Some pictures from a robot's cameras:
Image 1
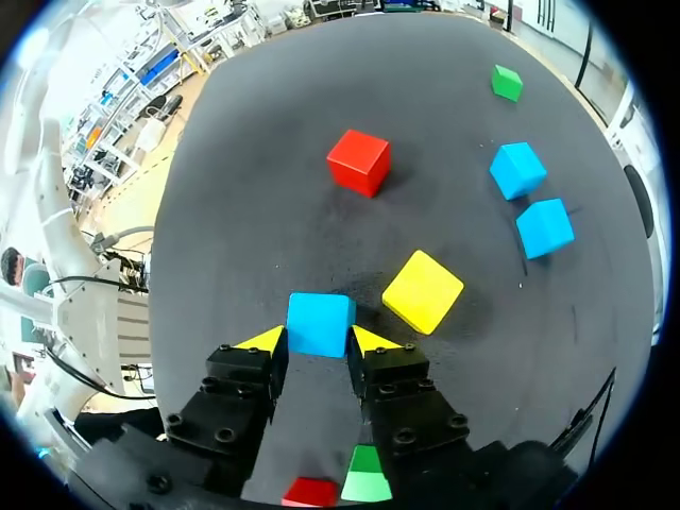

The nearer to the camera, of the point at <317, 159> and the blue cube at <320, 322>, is the blue cube at <320, 322>.
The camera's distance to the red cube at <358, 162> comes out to 12.6 cm.
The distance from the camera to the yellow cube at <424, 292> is 9.4 cm.
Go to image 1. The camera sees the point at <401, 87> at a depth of 17.7 cm.
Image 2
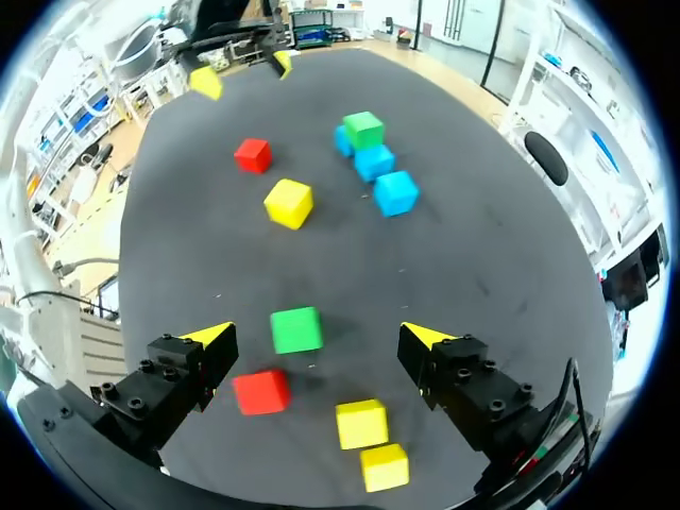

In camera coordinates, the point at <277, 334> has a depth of 14.2 cm.
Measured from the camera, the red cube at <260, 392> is 12.3 cm away.
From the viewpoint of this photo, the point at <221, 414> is 13.7 cm away.
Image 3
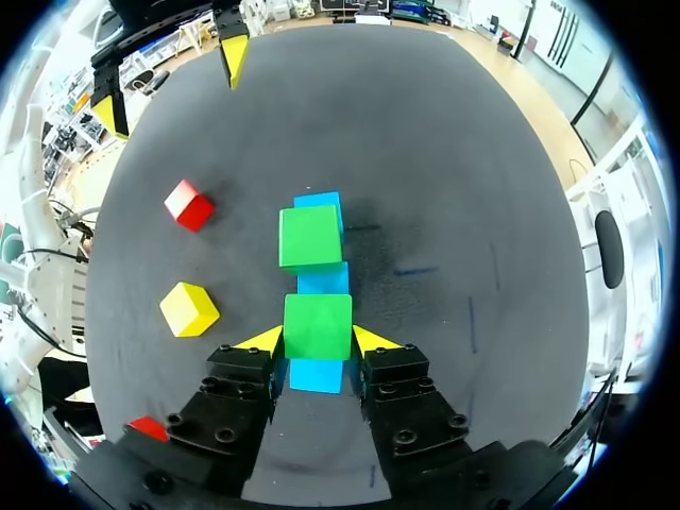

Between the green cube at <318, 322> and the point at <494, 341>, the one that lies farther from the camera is the point at <494, 341>.
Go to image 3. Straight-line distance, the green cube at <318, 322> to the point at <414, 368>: 4.1 cm.
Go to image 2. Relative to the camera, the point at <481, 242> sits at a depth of 19.8 cm.
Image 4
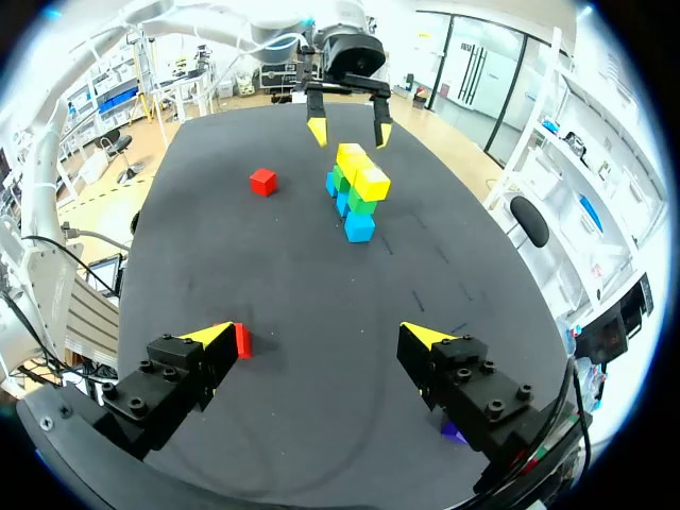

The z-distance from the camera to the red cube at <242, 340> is 18.1 cm.
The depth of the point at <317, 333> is 22.4 cm.
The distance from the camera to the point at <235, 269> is 25.9 cm.
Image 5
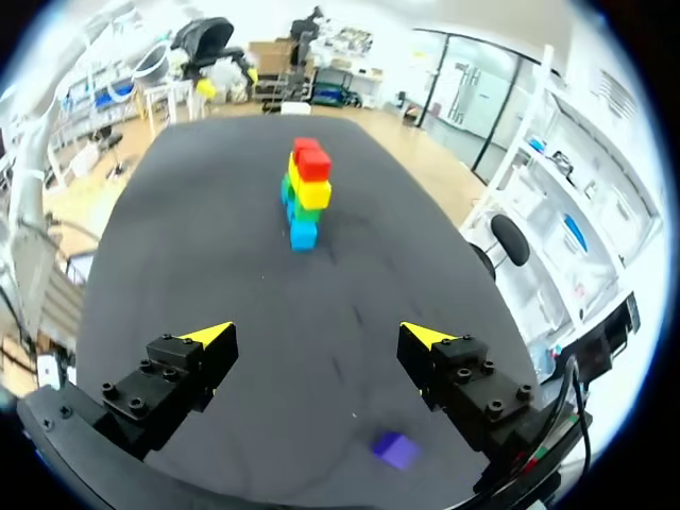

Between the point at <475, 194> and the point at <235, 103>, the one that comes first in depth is the point at <475, 194>.
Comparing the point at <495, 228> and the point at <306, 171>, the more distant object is the point at <495, 228>.
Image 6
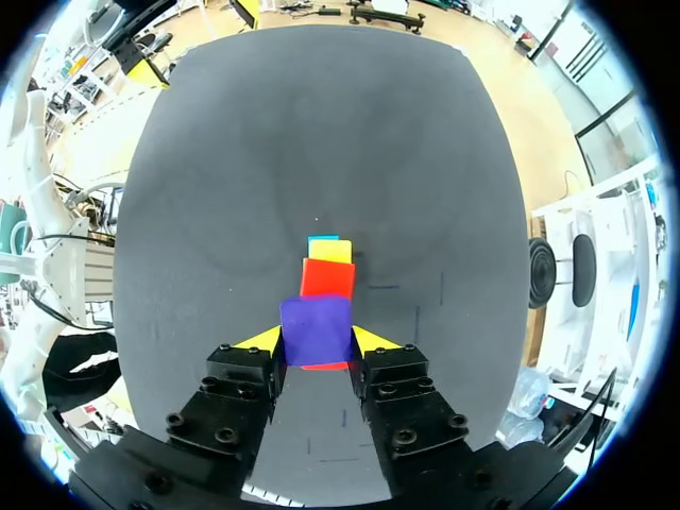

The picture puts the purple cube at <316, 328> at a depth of 10.3 cm.
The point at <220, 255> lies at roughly 25.1 cm from the camera.
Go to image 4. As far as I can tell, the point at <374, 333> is 22.9 cm from the camera.
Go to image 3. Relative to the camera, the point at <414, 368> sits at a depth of 6.8 cm.
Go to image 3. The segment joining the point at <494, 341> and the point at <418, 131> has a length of 20.7 cm.
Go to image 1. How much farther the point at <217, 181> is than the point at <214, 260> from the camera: 2.9 cm.
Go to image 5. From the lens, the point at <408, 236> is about 36.9 cm away.
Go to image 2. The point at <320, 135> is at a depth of 27.7 cm.
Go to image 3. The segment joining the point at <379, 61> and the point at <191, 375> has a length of 44.0 cm.
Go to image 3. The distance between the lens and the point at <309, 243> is 10.6 cm.
